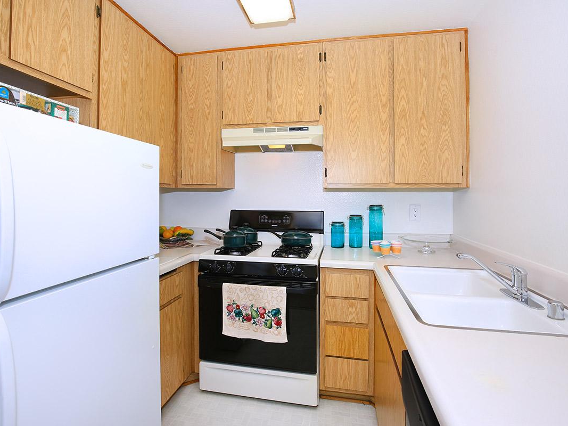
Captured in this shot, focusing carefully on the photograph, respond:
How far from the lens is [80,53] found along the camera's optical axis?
1.38 meters

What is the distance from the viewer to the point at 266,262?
5.71 feet

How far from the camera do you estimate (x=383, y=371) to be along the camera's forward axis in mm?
1308

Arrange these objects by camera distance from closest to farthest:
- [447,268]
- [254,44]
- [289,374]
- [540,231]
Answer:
[540,231]
[447,268]
[289,374]
[254,44]

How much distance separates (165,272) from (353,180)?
4.31ft

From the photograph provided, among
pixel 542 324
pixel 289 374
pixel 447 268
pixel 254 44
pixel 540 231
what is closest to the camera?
pixel 542 324

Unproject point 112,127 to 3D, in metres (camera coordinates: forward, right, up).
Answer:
(1.56, -0.93, 0.47)

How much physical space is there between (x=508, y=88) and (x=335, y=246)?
1.35 m

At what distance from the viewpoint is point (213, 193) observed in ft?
8.15

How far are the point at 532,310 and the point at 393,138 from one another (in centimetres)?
126

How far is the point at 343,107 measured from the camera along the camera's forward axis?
194 centimetres

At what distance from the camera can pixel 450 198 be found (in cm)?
214

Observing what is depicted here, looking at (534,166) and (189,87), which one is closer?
(534,166)

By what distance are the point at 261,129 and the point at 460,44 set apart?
1395 millimetres

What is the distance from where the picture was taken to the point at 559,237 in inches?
39.2

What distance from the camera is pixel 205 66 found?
213 cm

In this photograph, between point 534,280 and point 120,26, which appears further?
point 120,26

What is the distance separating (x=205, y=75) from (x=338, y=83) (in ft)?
3.23

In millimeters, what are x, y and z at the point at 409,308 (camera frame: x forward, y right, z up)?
(972, 430, -327)

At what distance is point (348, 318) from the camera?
1.72m

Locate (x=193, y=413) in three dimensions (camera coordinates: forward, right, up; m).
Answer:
(1.69, -0.53, -1.18)

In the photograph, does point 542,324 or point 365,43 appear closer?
point 542,324

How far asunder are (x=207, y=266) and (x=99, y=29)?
1412 millimetres
